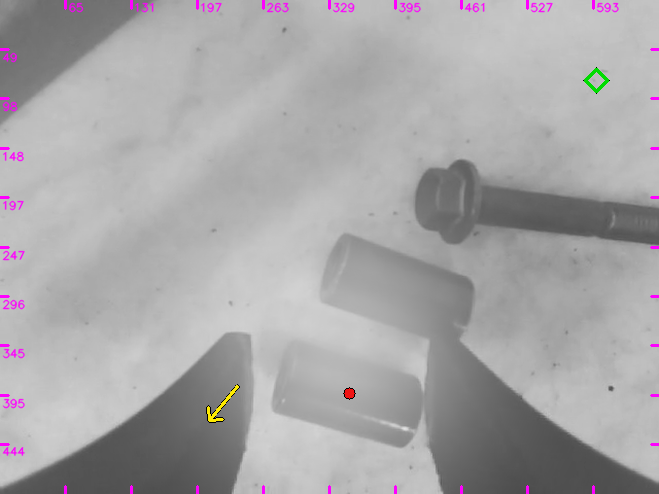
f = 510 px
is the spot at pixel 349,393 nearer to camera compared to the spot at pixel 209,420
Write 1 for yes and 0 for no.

0

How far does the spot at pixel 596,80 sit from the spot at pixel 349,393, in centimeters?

About 9.9 centimeters.

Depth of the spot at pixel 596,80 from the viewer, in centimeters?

About 12.9 centimeters.

